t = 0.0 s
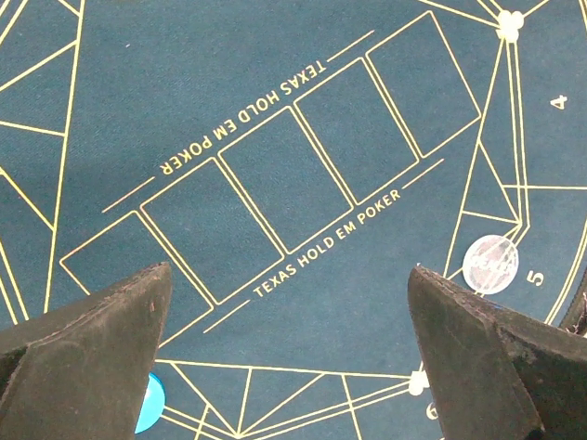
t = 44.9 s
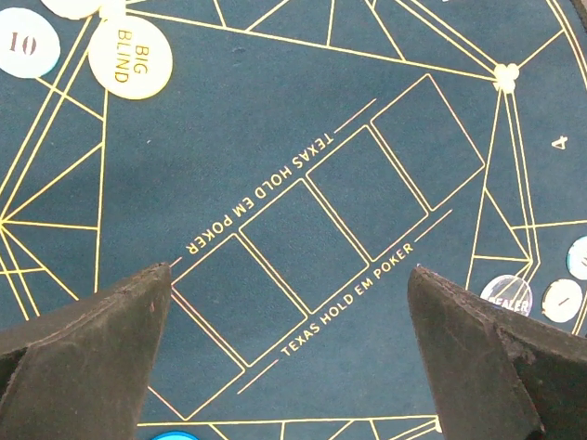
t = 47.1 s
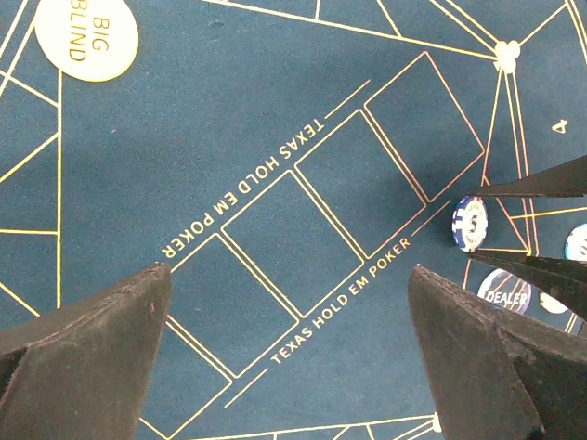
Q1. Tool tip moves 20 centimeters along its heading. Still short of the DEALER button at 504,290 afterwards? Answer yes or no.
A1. no

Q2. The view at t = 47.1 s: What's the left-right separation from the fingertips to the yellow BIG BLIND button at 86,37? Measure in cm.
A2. 11.0 to the left

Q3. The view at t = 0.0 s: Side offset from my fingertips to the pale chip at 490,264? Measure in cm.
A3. 16.7 to the right

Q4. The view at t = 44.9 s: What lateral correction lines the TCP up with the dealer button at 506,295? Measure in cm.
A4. 18.6 to the right

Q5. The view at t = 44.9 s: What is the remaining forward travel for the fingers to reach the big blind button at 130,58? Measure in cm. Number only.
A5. 16.3

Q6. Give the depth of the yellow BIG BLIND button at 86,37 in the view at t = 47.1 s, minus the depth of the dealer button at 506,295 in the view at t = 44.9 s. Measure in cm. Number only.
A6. -12.9

